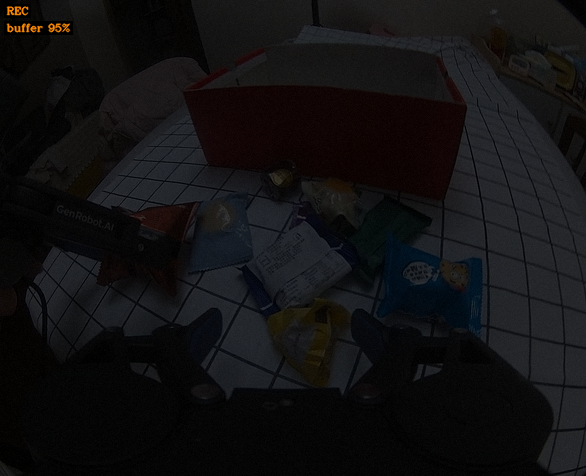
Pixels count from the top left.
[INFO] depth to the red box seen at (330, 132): 22.8 centimetres
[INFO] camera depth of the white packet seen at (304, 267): 19.5 centimetres
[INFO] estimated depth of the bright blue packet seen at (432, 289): 15.4 centimetres
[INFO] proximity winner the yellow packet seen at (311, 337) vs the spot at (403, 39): The yellow packet seen at (311, 337)
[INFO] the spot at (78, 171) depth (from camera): 134.3 centimetres
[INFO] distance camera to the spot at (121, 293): 22.5 centimetres
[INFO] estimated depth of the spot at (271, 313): 19.0 centimetres
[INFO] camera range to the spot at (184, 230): 21.9 centimetres
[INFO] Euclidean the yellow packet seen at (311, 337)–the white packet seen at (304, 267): 6.1 centimetres
